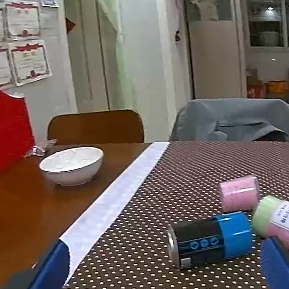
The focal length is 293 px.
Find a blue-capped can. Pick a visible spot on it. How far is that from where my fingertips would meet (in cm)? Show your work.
Where the fingertips would meet: pixel (162, 241), depth ≈ 13.1 cm
Blue-capped can: pixel (211, 239), depth ≈ 37.7 cm
Forward = object depth − fingertip depth = 37.7 − 13.1 = 24.6 cm
Right of the fingertips ≈ 6.4 cm
Down from the fingertips ≈ 6.3 cm
Total distance = √(forward² + right² + down²) = √(24.6² + 6.4² + 6.3²) = 26.2 cm
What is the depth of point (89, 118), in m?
1.16
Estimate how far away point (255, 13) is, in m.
4.38
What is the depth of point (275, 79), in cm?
468.1
